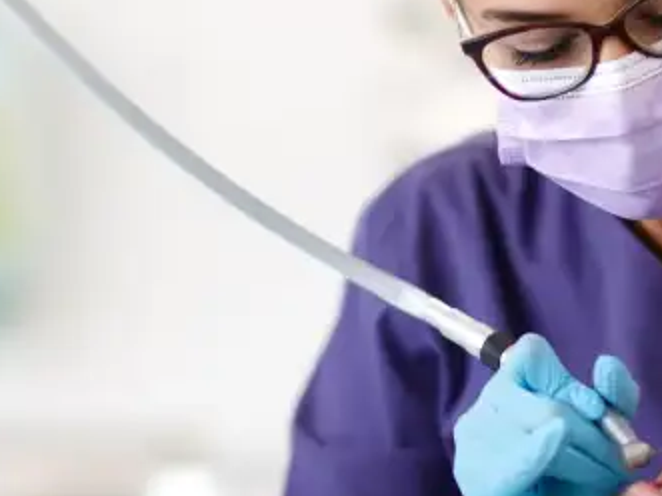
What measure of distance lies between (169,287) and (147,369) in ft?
0.29

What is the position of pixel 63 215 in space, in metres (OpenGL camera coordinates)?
(-0.28, 0.03, -1.66)

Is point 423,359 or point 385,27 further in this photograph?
point 385,27

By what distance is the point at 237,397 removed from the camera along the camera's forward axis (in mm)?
1674

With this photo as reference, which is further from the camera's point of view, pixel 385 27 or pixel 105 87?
pixel 385 27

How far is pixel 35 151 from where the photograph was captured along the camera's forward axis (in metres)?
1.65

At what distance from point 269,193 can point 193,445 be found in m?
0.27

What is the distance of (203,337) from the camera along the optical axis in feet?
5.48

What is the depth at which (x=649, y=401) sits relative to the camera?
1.11 metres

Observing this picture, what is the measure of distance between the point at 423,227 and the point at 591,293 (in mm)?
138

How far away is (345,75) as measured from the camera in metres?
1.65

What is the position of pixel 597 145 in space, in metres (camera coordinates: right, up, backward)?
(0.17, 0.07, -1.04)

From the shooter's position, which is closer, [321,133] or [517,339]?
[517,339]

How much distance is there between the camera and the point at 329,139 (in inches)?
65.2

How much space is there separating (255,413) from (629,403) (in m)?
0.77

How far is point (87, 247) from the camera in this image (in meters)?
1.66

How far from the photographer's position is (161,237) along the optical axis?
5.46 ft

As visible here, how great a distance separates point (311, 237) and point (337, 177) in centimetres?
52

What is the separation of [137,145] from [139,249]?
107mm

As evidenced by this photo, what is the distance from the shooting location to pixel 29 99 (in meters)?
1.65

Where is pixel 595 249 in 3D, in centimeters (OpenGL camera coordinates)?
(19, 0, -115)
